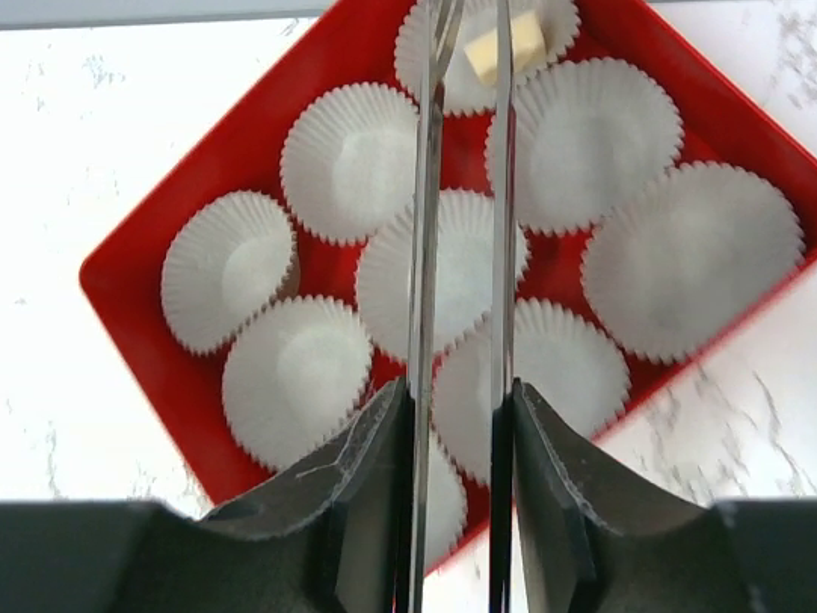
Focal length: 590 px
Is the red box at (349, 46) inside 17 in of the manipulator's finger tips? yes
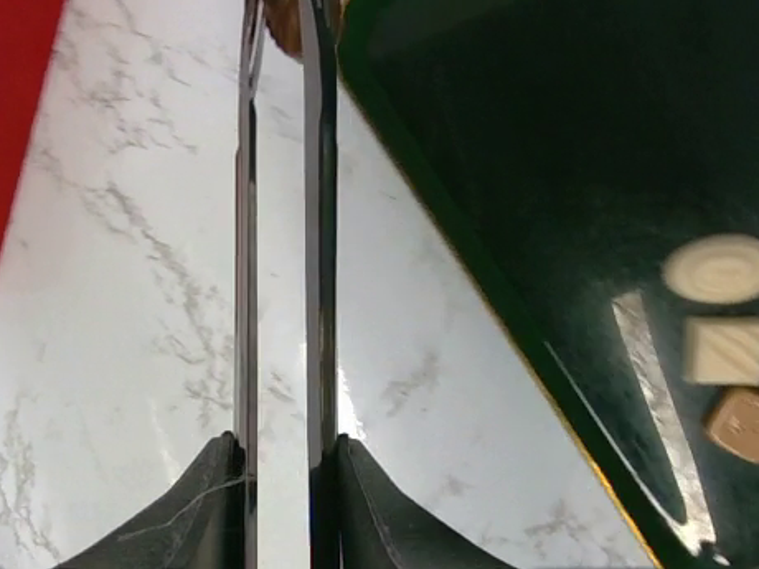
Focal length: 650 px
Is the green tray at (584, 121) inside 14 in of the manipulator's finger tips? yes
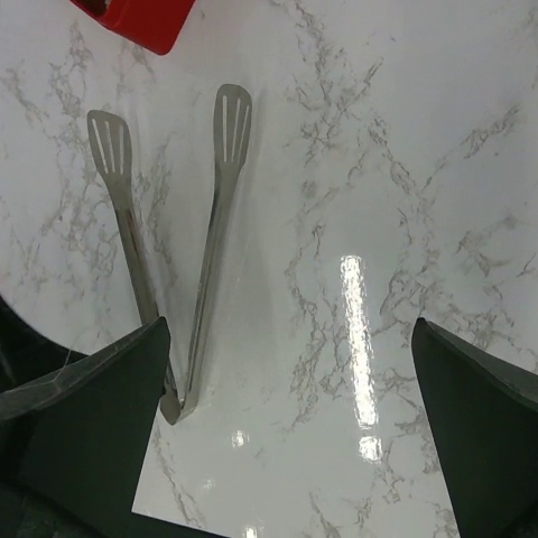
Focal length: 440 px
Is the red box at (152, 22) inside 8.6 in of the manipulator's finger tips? no
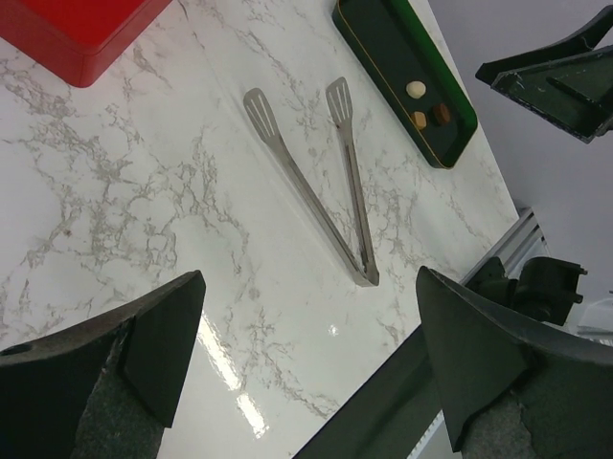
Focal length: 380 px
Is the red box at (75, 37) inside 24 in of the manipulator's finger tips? yes
